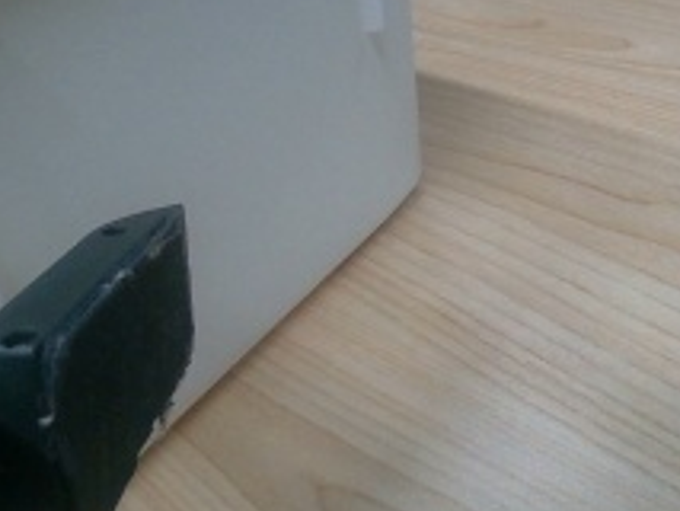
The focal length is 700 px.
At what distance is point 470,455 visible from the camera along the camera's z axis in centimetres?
15.6

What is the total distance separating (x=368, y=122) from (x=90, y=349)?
0.413 ft

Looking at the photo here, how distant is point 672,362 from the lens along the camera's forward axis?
164 mm

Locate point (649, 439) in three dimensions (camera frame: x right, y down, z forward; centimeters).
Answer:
(6.9, 4.1, 15.1)

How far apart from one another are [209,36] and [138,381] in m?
0.077

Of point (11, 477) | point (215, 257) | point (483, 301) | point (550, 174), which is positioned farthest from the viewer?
point (550, 174)

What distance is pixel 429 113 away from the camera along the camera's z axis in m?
0.262

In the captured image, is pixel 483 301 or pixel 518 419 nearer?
pixel 518 419

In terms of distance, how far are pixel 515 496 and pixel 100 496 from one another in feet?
0.328

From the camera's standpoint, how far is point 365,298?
0.197 metres

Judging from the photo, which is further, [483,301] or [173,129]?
[483,301]

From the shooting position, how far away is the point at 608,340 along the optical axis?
172 millimetres

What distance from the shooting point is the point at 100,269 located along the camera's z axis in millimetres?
78

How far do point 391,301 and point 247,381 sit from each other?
0.044 m

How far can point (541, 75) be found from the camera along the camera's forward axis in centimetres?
27.1

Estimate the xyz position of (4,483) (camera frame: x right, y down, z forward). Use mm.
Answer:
(-31, 21, 68)

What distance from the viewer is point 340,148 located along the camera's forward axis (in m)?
0.179

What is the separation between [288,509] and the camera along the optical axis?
15.4 cm

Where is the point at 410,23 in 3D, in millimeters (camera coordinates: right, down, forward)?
(19, -62, 181)

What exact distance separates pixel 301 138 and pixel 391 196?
0.050 m

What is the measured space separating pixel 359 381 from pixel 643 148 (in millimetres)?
129

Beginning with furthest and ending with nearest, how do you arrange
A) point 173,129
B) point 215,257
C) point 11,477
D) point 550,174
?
1. point 550,174
2. point 215,257
3. point 173,129
4. point 11,477

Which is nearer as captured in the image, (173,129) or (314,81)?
(173,129)
